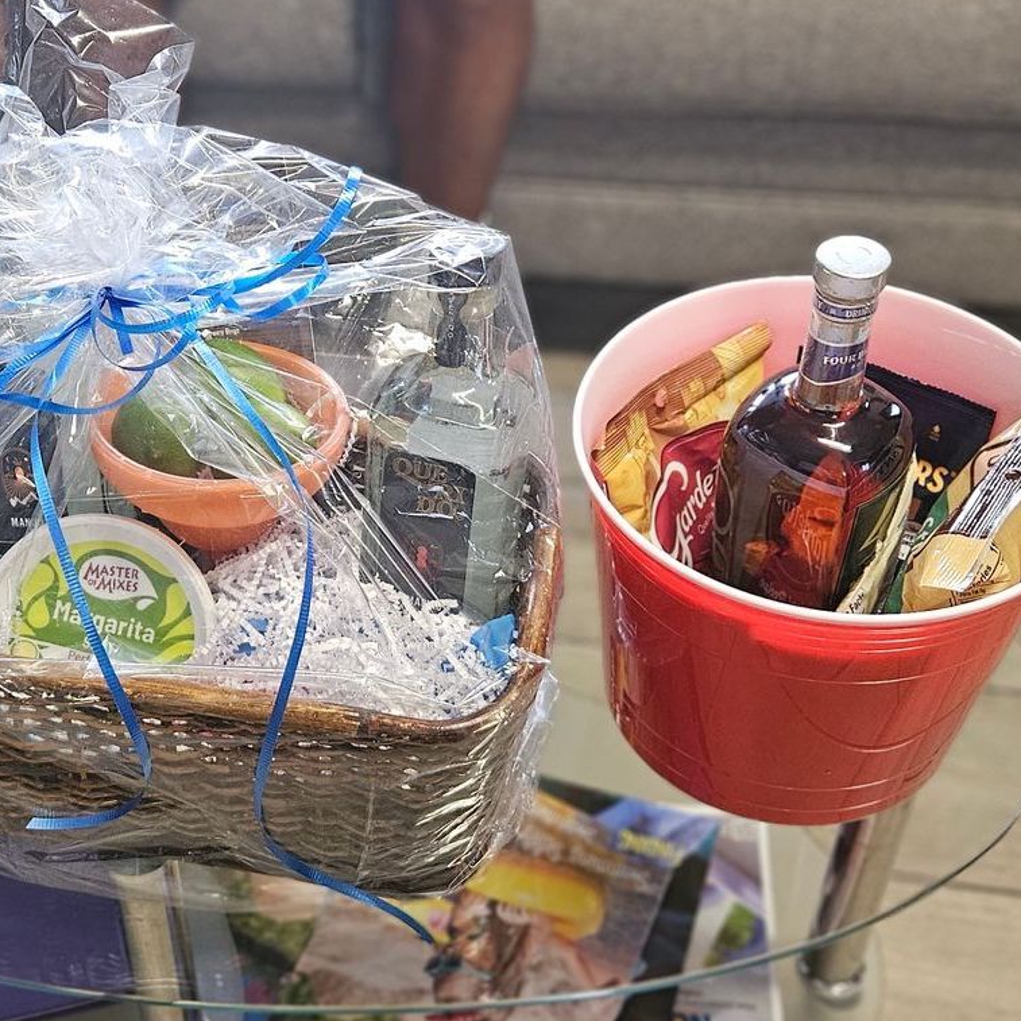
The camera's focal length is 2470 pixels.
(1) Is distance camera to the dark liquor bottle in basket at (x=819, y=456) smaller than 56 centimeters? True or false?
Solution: false
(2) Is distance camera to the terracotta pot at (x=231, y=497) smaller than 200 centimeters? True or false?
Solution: true
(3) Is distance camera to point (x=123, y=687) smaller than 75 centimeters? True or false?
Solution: false
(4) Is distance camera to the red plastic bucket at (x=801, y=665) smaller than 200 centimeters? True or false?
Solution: true
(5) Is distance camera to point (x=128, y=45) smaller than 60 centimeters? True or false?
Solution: false
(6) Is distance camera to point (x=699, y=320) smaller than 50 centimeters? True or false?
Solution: false
